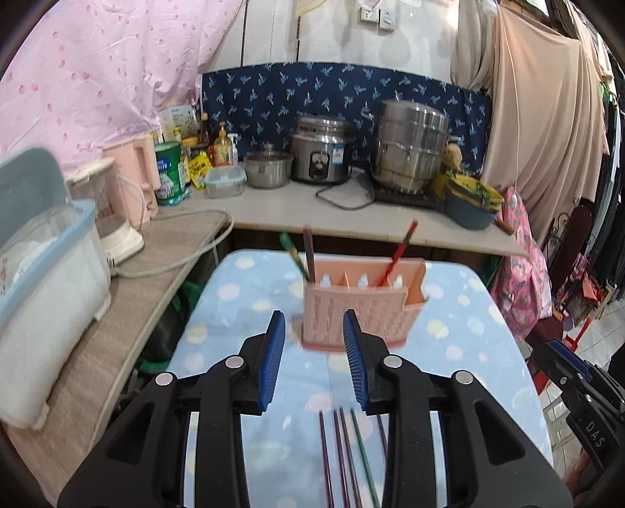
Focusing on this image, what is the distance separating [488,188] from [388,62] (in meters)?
0.775

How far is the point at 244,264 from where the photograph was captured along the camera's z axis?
0.550 metres

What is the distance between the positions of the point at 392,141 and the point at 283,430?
820mm

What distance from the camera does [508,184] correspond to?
0.887 m

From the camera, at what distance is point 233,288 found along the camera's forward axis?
18.89 inches

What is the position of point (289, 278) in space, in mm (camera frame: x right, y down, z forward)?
(-53, 54, 521)

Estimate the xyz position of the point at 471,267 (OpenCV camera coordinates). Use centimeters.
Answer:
(63.8, 5.5, 82.1)

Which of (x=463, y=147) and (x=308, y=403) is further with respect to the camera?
(x=463, y=147)

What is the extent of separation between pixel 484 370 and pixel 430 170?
0.665 m

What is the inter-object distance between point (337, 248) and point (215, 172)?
1.711ft

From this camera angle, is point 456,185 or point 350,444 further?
point 456,185

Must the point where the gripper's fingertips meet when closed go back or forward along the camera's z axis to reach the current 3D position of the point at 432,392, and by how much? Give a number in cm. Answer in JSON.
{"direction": "back", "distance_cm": 6.5}

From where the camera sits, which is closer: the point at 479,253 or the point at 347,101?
the point at 479,253

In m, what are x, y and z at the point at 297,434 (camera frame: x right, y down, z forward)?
(-0.022, 0.244, 0.256)

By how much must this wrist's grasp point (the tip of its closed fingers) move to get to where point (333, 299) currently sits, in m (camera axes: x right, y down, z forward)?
(0.026, 0.024, 0.174)

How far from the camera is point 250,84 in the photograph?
89.3 centimetres

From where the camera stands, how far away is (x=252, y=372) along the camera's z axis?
75mm

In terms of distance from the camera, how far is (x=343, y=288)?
11.55 inches

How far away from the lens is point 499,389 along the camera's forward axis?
28.2cm

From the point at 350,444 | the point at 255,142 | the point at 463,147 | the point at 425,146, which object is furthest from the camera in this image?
the point at 255,142

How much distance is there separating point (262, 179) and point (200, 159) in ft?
0.959

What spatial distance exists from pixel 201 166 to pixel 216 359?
790mm

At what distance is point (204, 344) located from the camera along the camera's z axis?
0.363 metres

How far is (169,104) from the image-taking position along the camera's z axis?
0.762 metres

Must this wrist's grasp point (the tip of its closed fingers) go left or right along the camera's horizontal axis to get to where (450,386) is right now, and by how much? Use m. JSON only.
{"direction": "right", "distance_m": 0.047}

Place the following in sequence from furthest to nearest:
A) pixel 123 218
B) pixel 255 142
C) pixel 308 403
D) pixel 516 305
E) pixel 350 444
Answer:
pixel 255 142 → pixel 516 305 → pixel 123 218 → pixel 308 403 → pixel 350 444

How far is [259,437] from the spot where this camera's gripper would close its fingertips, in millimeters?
252
